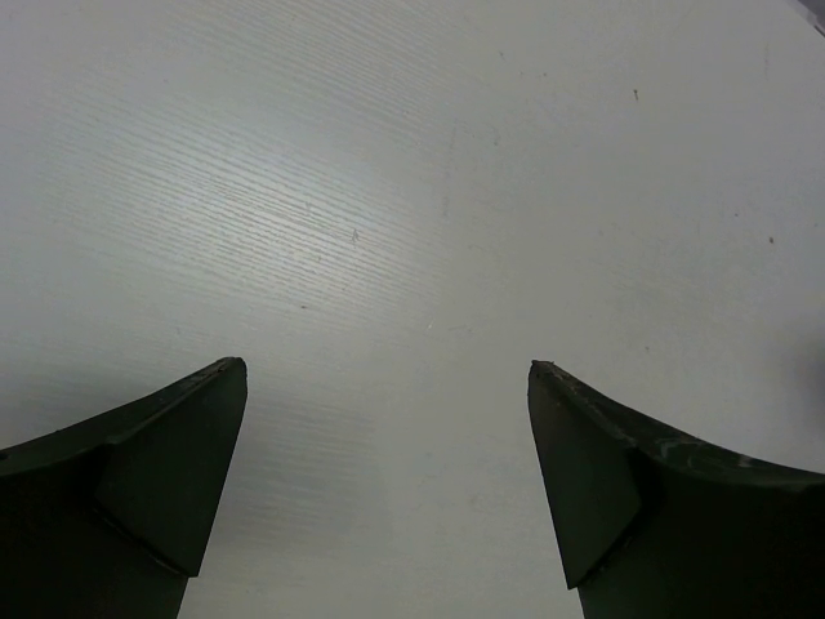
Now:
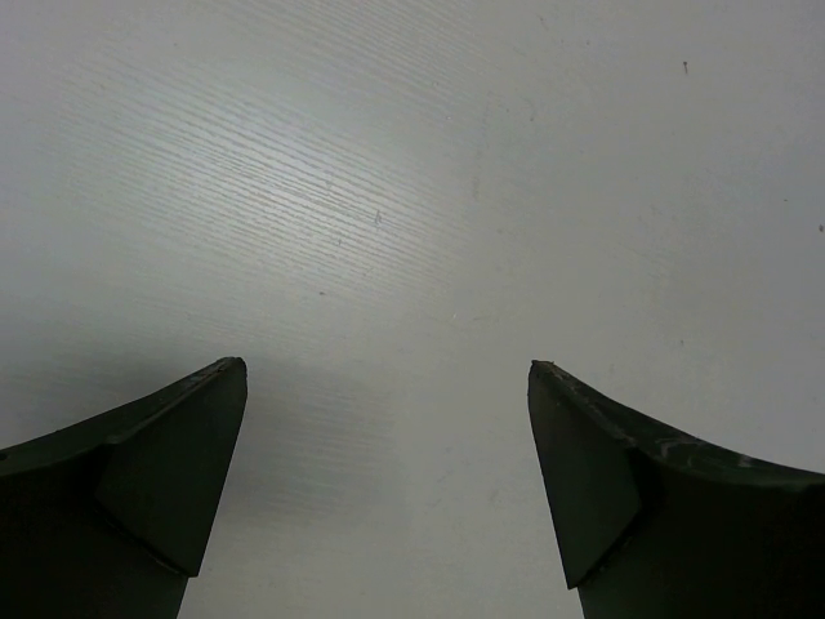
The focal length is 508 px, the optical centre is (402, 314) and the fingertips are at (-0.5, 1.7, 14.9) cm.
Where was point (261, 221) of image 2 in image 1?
[245, 240]
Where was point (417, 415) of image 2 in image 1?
[397, 423]
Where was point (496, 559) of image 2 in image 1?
[479, 562]
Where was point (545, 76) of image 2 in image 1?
[507, 104]
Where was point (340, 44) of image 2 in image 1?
[317, 78]
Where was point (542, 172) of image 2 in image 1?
[507, 191]
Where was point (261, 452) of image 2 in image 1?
[247, 460]
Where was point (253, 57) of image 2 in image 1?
[236, 91]
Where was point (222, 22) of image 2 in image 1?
[208, 60]
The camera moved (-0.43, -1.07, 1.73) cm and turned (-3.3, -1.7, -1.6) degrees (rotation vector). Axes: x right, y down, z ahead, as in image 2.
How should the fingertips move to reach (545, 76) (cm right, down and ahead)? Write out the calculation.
Match in image 1: (507, 104)
Lens distortion: small, but there's too little parallax to triangulate reliably
Depth: about 31.3 cm
Right of the camera: about 8.9 cm
Down from the camera: about -14.8 cm
Offset = (right, down, depth) - fingertips = (8.9, -14.8, 31.3) - (-0.5, 1.7, 14.9) = (9.4, -16.5, 16.4) cm
Between the fingers? no
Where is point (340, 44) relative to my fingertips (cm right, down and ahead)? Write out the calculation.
Match in image 1: (317, 78)
Lens distortion: small
With the camera's turn undone = (317, 78) rotated by (3.3, 1.7, 1.6) degrees = (337, 40)
Disparity in y = 40 - 44 = -4 px, too small to triangulate
Depth: about 26.4 cm
Right of the camera: about -3.2 cm
Down from the camera: about -14.2 cm
Offset = (right, down, depth) - fingertips = (-3.2, -14.2, 26.4) - (-0.5, 1.7, 14.9) = (-2.7, -15.9, 11.5) cm
Between the fingers? no
